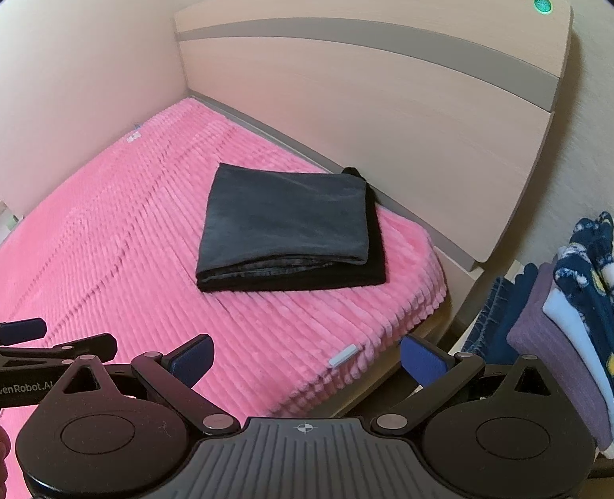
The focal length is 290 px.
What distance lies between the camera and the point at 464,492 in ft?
0.11

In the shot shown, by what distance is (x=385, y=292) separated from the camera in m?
0.51

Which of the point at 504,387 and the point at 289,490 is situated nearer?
the point at 289,490

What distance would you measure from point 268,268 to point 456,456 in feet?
1.63

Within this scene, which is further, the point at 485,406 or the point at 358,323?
the point at 358,323

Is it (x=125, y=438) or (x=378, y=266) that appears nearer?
(x=125, y=438)

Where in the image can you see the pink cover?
(119,268)

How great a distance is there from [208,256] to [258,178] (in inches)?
7.73

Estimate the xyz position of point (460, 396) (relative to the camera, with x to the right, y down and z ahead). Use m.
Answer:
(0.044, 0.040, 0.067)

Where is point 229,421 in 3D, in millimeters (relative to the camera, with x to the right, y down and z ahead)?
(-17, 37, 55)

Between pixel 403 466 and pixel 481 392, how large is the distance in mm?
49

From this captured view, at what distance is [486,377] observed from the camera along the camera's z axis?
0.07 meters

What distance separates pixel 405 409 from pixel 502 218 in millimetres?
424

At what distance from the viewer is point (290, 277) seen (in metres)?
0.53

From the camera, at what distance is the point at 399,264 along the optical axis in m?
0.52

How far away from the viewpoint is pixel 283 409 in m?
0.42

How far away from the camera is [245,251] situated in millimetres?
527

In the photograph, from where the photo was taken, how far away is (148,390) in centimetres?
6.7
